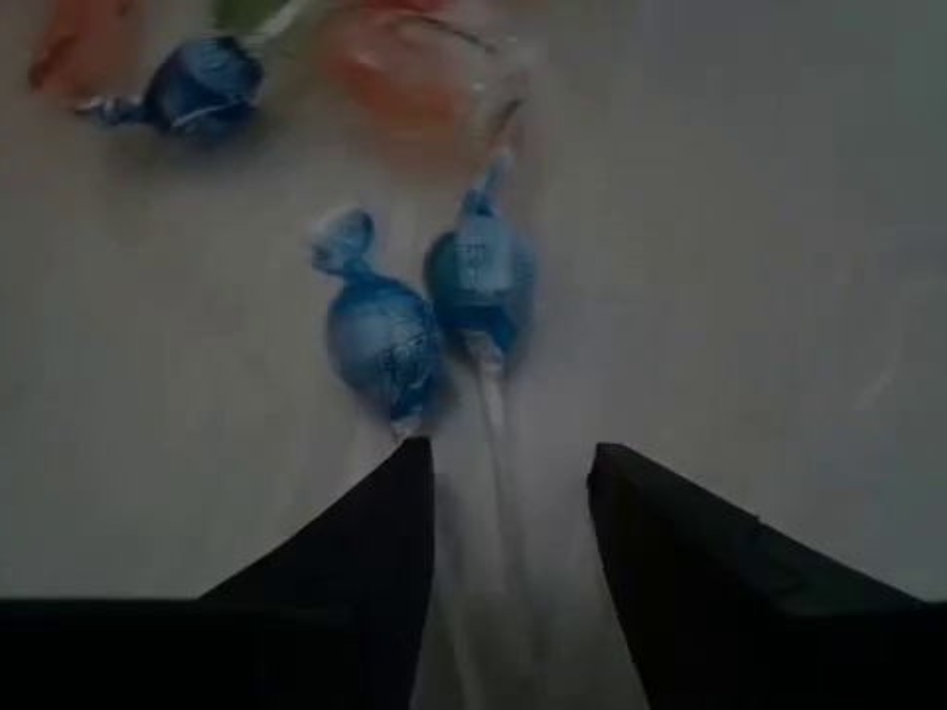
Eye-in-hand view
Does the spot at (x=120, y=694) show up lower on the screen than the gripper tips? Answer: yes
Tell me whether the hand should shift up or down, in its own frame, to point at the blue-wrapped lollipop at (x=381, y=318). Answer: up
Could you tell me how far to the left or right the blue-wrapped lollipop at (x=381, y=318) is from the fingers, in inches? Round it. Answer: left: 1 in
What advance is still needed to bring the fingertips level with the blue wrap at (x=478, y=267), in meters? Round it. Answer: 0.02 m
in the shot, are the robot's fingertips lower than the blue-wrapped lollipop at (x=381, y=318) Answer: yes
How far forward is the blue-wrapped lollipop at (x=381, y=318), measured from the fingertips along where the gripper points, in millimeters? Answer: 12 mm
